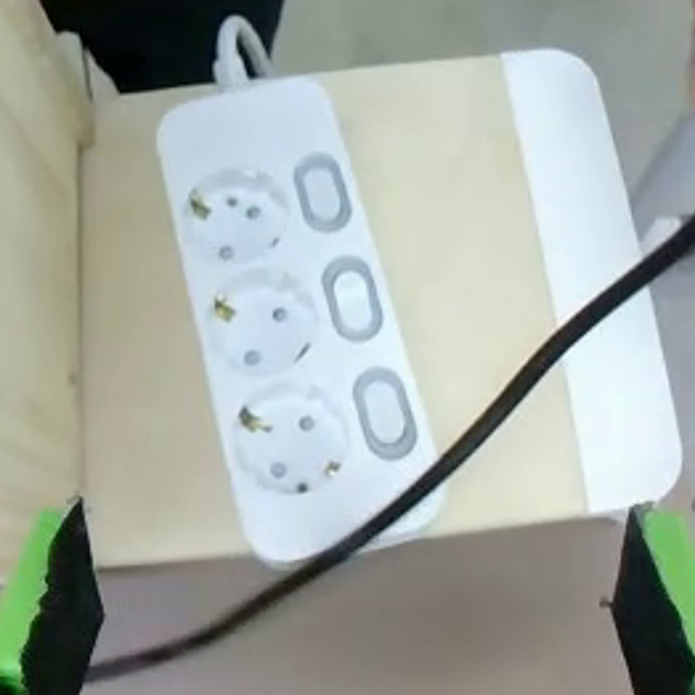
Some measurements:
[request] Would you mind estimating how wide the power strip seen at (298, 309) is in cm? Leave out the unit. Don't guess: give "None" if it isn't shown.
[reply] 6.8
